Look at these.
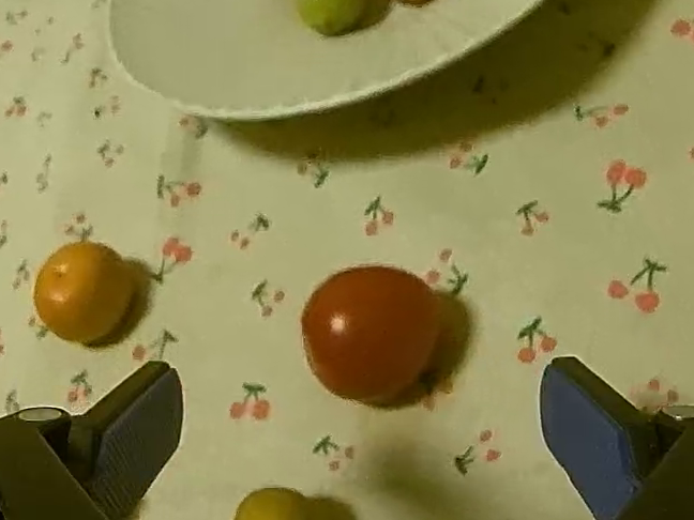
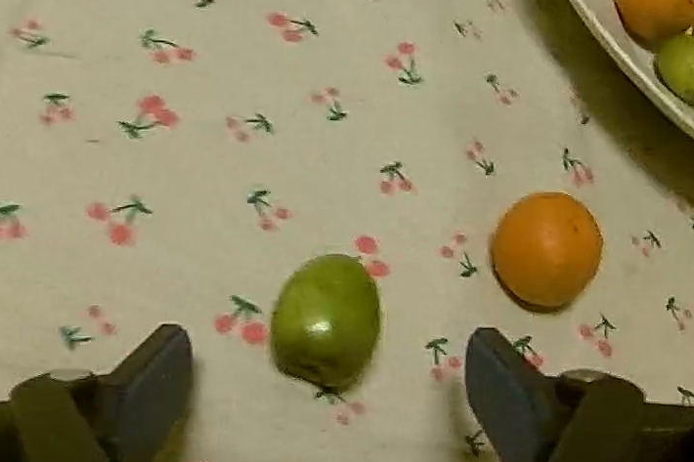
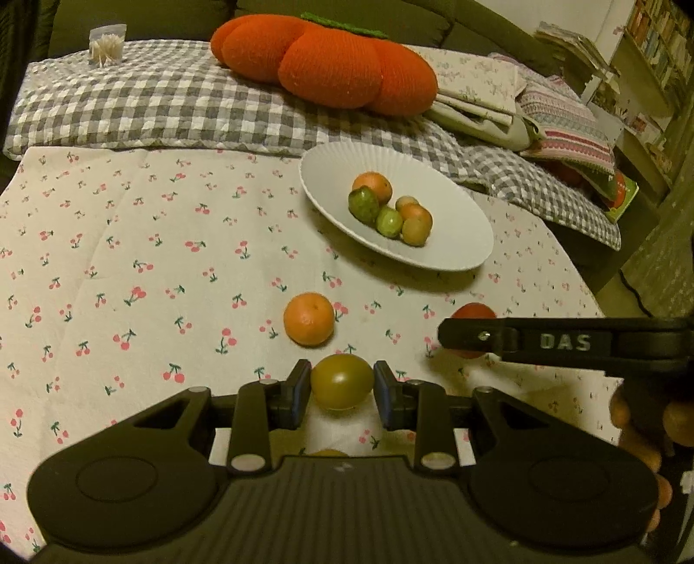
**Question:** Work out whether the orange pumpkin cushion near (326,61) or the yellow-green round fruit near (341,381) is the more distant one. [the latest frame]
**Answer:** orange pumpkin cushion

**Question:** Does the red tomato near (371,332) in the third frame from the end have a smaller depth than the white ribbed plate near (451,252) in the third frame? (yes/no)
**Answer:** yes

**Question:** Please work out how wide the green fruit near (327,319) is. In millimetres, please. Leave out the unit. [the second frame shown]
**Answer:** 26

